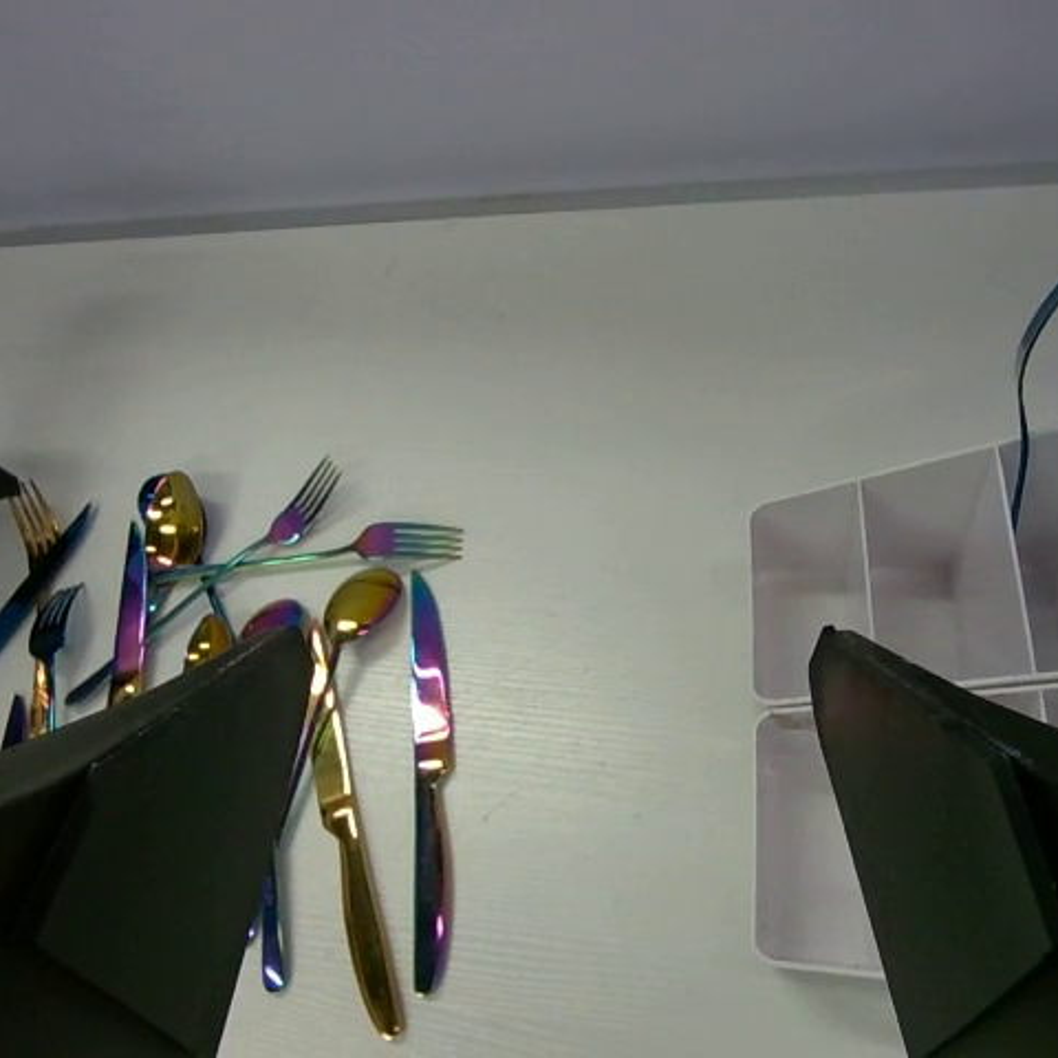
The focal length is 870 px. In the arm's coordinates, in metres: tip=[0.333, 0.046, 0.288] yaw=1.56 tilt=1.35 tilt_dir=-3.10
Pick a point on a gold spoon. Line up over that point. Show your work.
Gold spoon: at (369, 596)
Spot straight below the gripper: (694, 862)
Gap right in the picture ≈ -0.169 m
Gap up in the picture ≈ 0.142 m
Picture right, in the arm's axes = (cos(yaw), sin(yaw)) = (cos(1.56), sin(1.56)) = (0.011, 1.000)
Picture up, in the arm's axes = (-sin(yaw), cos(yaw)) = (-1.000, 0.011)
Move = gap right × picture right + gap up × picture up = -0.169 × (0.011, 1.000) + 0.142 × (-1.000, 0.011) = (-0.144, -0.167) m
Goal = tip + move = (0.333, 0.046) + (-0.144, -0.167) = (0.189, -0.121) m
Length of the move = √((-0.144)² + (-0.167)²) = 0.221 m
Lined up before moving (within 0.02 m)? 0.221 ≥ 0.02, so no
